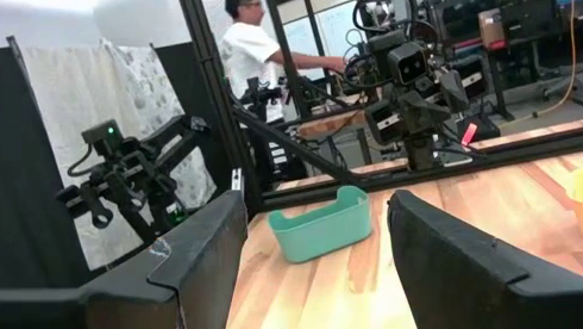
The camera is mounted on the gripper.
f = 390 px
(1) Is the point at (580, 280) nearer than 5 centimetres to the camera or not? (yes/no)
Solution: no
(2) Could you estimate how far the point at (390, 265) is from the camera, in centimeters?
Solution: about 50.2 centimetres
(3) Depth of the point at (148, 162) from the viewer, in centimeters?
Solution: about 84.4 centimetres
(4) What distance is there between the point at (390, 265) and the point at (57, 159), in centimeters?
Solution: about 257.2 centimetres
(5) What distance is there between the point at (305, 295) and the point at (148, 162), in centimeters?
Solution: about 50.9 centimetres
